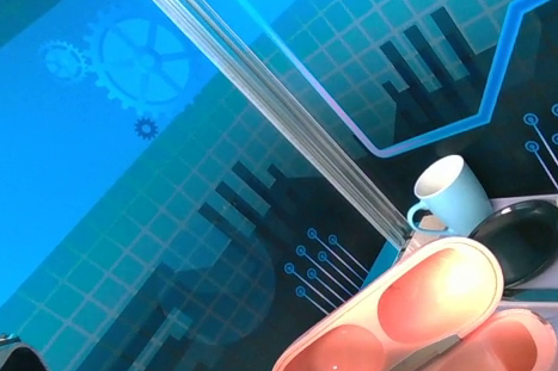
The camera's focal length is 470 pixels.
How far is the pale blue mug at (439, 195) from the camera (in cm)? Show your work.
Physical span ≈ 10.9 cm
Edges: (421, 176), (471, 229)
Apparent span = √((471 − 421)² + (229 − 176)²) = 73 px
Distance = focal length × physical span ÷ apparent span = 470 × 10.9 ÷ 73 = 70.2 cm
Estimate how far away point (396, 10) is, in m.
0.55
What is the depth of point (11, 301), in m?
0.54
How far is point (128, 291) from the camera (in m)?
0.62
